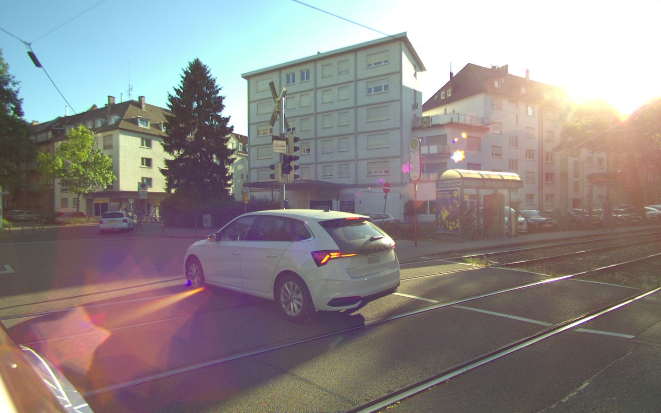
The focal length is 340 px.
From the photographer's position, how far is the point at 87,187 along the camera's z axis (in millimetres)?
43755

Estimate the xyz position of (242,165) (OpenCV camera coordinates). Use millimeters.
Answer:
(-16127, -7638, 66839)

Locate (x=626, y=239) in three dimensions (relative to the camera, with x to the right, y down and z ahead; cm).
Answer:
(1389, 154, 1585)

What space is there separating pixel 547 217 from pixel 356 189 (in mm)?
20991

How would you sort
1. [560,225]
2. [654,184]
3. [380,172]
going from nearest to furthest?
1. [560,225]
2. [380,172]
3. [654,184]

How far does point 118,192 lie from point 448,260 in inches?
1850

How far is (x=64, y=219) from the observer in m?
42.8

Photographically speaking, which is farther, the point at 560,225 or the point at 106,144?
the point at 106,144

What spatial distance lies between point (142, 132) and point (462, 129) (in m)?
42.6

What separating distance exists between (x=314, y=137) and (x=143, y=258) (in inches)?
1258

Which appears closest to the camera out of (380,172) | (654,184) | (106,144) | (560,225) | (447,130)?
(560,225)

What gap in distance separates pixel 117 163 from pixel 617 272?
171 feet

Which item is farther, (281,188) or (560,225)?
(281,188)

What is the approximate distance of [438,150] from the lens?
3777 cm

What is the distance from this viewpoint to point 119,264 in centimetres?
957

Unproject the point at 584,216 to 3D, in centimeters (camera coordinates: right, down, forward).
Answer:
(1531, 67, 2034)

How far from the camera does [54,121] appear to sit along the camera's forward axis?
2542 inches

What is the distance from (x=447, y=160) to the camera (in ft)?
123

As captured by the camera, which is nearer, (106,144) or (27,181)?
(106,144)

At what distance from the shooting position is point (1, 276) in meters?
7.95

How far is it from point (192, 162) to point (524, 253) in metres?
25.8

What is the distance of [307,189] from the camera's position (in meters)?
41.7

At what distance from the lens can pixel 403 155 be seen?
3629 cm
